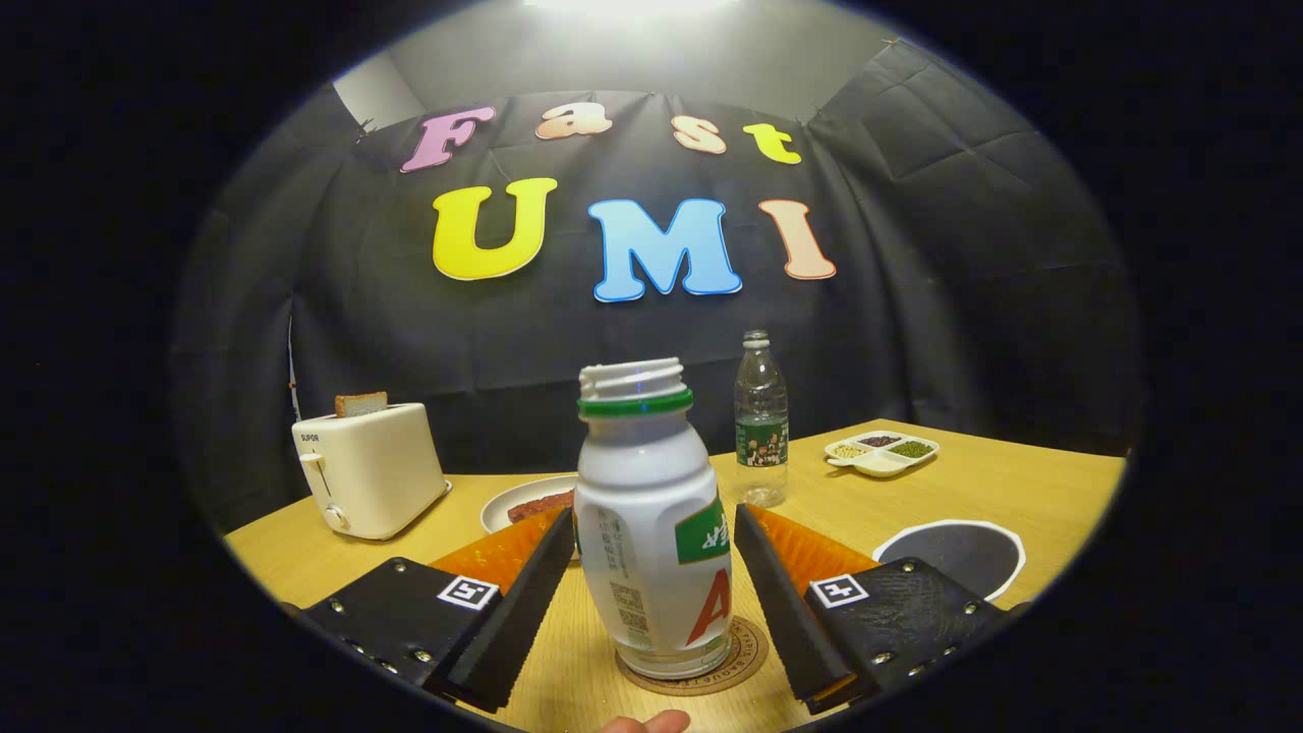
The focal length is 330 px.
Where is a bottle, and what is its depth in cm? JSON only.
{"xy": [757, 388], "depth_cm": 35.8}
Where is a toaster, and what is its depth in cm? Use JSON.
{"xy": [391, 474], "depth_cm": 28.3}
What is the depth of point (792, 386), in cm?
78.8
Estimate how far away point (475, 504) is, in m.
0.406
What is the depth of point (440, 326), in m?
0.603
